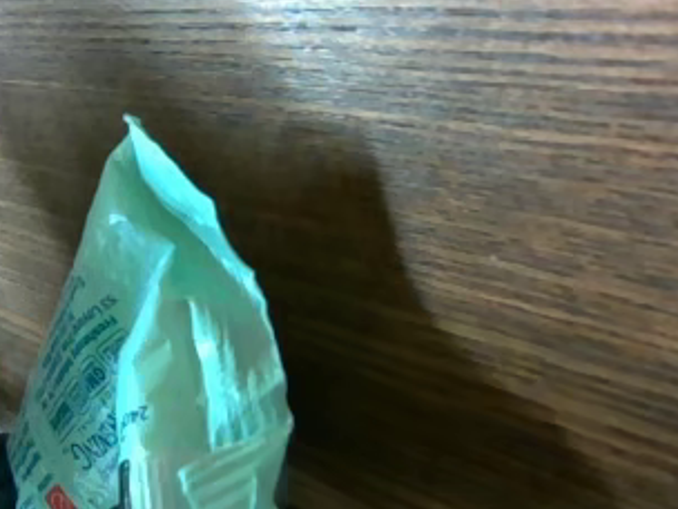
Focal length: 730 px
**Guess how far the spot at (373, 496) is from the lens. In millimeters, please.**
Roughly 102 mm.

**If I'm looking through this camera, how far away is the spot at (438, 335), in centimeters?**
Roughly 9.1 cm.

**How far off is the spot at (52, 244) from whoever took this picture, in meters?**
Roughly 0.129 m.

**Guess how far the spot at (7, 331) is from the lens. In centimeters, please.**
Roughly 14.6 cm.

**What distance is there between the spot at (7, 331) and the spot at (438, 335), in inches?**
Roughly 3.9 in.

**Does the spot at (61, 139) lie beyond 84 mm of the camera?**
Yes.

